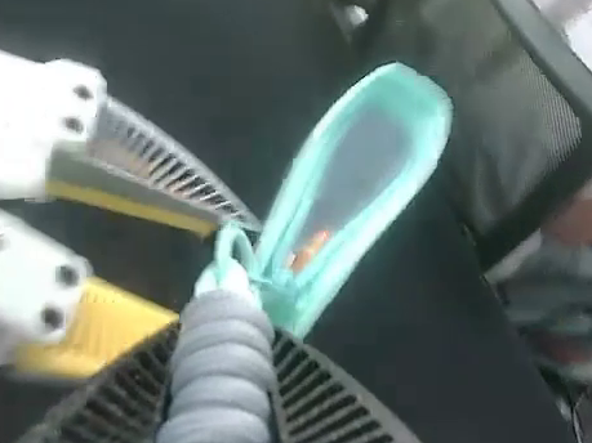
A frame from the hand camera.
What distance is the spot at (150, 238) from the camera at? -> about 39.3 cm
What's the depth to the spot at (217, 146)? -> about 45.8 cm
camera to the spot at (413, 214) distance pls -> about 51.9 cm
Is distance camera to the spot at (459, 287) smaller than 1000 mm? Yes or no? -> yes
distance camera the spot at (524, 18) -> about 51.7 cm
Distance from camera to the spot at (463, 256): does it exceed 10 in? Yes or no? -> yes
